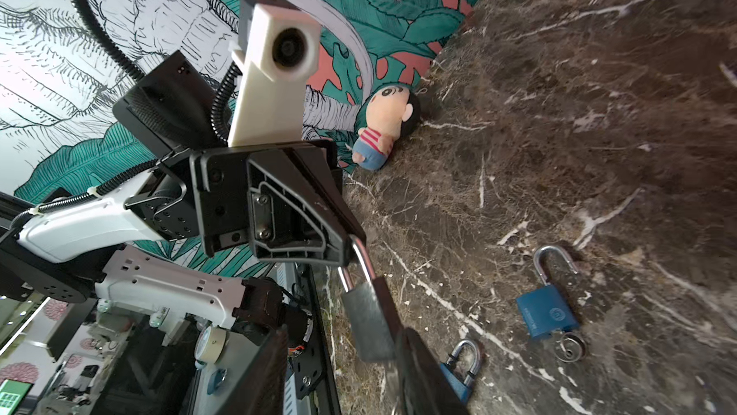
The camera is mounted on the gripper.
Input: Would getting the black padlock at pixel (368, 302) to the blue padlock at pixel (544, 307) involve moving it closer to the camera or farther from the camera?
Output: farther
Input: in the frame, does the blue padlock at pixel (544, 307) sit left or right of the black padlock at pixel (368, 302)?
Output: right
